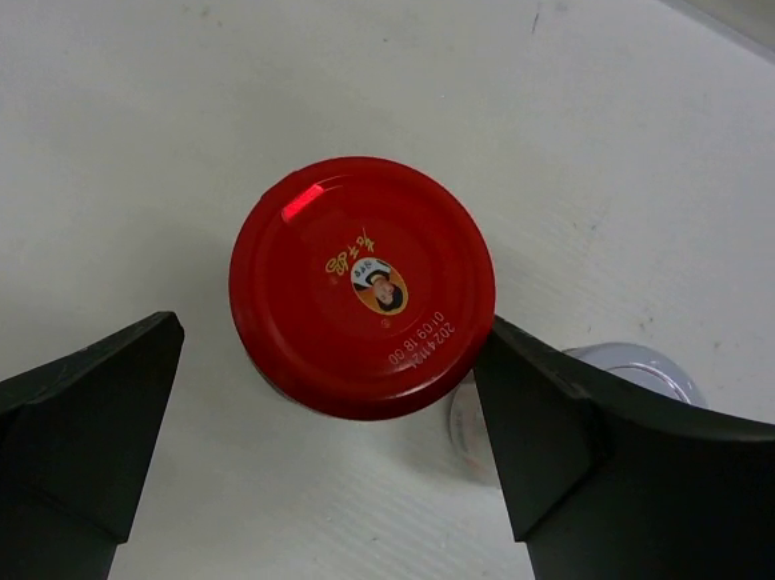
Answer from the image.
[request] need width of the red-capped jar at pixel (364,290)
Use centimetres. Just the number.
[reply] 6.7
[request] Can you tell how far the red-capped jar at pixel (364,290) is from the camera? Use centimetres. Just the number.
[reply] 12.8
